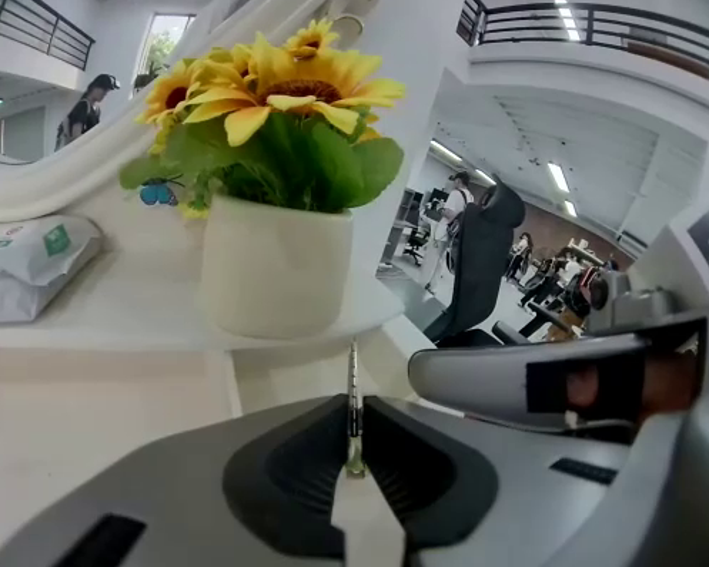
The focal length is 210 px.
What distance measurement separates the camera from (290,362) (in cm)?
19.3

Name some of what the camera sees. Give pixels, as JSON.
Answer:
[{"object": "thin makeup stick", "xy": [351, 389]}]

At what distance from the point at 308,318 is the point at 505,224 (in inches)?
39.08

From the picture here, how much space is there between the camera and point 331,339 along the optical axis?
0.511 feet

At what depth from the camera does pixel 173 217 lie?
161 millimetres

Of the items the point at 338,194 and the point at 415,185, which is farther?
the point at 415,185

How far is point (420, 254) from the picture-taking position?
3.731m

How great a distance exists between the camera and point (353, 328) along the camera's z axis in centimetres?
16.5

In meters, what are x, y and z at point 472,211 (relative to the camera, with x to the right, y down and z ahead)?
(0.418, -0.257, 0.692)

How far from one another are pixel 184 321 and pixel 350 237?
4.66 inches

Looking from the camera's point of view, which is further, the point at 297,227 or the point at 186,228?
the point at 186,228

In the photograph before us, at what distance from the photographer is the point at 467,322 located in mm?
869

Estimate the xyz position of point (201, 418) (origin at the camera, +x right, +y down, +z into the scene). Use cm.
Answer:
(-12.7, 11.1, 13.7)

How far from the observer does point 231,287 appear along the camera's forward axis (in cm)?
10.9

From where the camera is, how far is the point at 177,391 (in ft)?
0.481

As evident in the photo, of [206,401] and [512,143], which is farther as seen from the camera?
[512,143]

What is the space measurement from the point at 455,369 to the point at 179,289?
18.7 cm

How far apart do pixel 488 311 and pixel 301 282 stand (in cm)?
111.1
